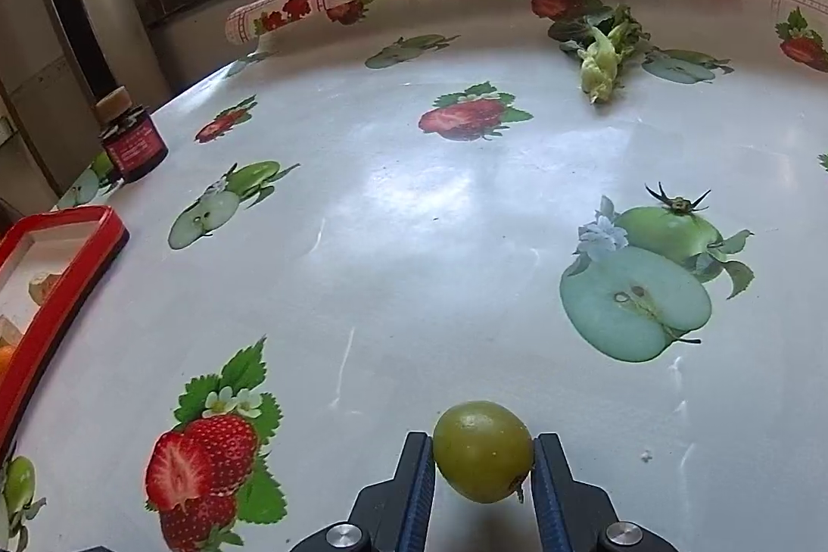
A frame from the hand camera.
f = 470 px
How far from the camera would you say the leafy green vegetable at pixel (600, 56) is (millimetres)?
273
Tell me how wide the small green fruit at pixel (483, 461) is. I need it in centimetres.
2.6
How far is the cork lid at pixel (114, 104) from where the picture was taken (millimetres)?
292
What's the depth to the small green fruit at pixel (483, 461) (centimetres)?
11.2
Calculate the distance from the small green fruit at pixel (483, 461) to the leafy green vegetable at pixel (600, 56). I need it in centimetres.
28.4
